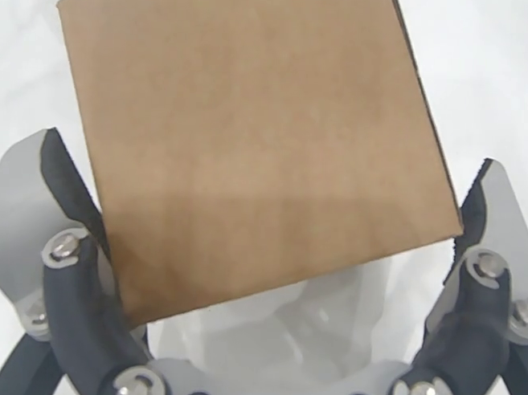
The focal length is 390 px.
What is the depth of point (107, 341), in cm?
6.7
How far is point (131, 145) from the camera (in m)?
0.090
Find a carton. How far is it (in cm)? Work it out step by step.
Position in the image: (247, 113)
Edges: (77, 96), (398, 9)
Apparent span = √((398 - 77)² + (96 - 9)²) = 333 px
True span ≈ 8.3 cm
Distance from the camera = focal length × true span / apparent span = 390 × 8.3 / 333 = 9.7 cm
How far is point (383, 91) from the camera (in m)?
0.098
